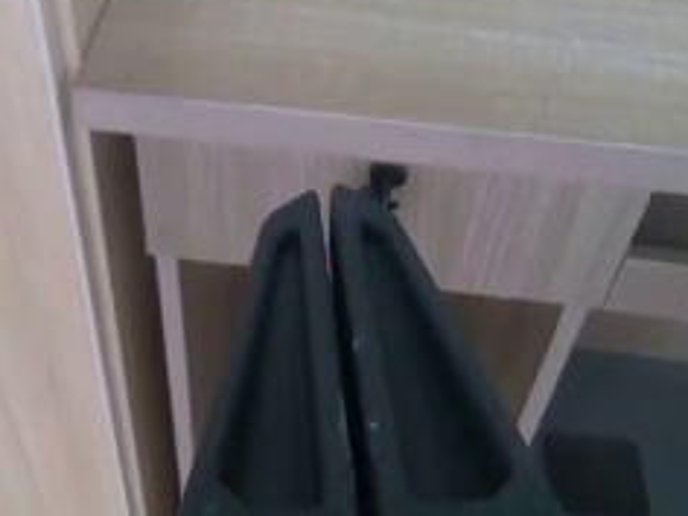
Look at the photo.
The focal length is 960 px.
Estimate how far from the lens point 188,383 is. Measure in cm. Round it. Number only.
75
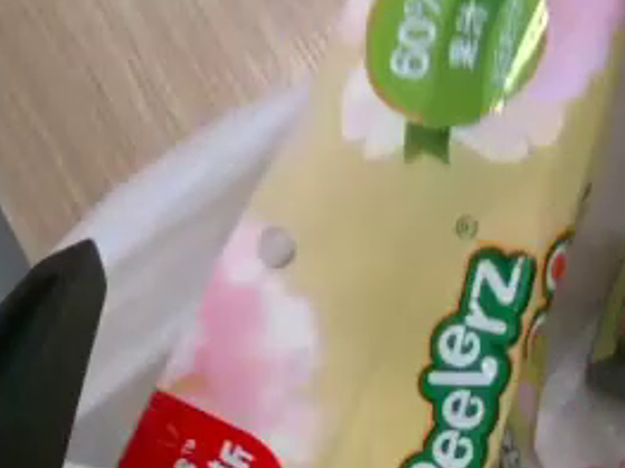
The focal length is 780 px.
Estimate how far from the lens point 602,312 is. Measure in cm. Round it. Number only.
27
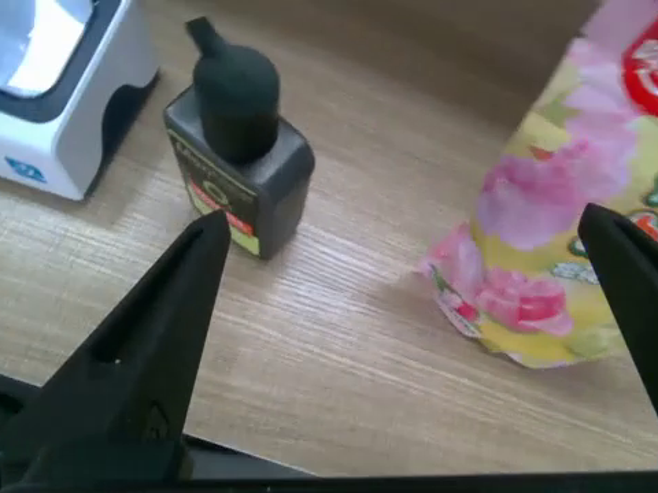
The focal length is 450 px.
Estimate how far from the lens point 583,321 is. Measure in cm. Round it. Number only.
21
